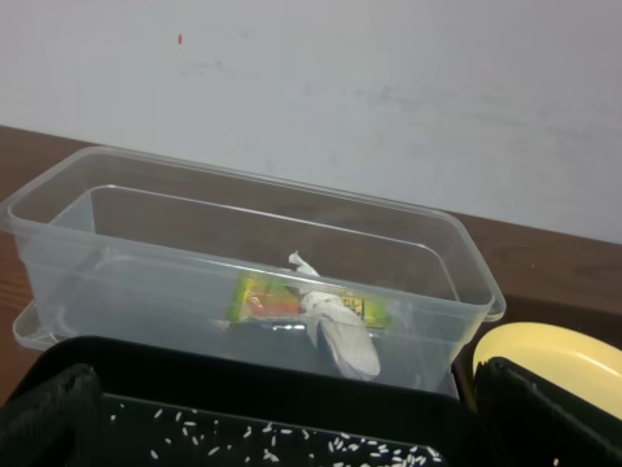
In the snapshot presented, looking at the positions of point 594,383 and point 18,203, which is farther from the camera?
point 594,383

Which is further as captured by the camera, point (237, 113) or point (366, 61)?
point (237, 113)

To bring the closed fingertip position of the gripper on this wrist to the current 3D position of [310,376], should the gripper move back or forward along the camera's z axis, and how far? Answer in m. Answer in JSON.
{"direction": "forward", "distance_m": 0.164}

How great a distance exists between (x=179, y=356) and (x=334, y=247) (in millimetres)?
169

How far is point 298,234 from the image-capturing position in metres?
0.371

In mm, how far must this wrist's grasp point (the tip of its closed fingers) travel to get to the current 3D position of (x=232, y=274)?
152

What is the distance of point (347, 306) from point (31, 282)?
201 millimetres

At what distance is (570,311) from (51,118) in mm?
700

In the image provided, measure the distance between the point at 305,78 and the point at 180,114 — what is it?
18.0 cm

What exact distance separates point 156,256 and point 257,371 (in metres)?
0.094

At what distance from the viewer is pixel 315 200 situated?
0.355 metres

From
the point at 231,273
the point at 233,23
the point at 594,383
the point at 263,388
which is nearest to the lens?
the point at 231,273

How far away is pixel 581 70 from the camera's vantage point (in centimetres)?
53.1

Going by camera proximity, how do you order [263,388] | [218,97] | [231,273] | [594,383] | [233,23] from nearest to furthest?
[231,273], [263,388], [594,383], [233,23], [218,97]

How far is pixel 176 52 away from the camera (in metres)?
0.537

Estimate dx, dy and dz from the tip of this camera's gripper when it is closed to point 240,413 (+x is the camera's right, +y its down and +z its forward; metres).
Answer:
(-0.039, 0.081, 0.172)

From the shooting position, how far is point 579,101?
0.549 meters

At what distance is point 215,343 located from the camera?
0.276 meters

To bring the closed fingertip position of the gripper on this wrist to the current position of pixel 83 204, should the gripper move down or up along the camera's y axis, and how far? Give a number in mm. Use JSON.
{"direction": "up", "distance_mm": 57}

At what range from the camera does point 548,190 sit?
1.992ft

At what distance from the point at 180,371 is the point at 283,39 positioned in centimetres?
42.7

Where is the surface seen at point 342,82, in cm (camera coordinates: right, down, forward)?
(4.0, -19.5, 54.8)

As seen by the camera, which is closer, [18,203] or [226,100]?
[18,203]

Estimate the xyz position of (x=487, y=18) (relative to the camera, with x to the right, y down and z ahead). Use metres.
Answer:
(0.208, -0.253, 0.506)

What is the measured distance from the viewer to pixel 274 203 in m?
0.358

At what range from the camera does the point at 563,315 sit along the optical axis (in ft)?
1.406

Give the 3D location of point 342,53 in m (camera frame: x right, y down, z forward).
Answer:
(0.039, -0.225, 0.531)
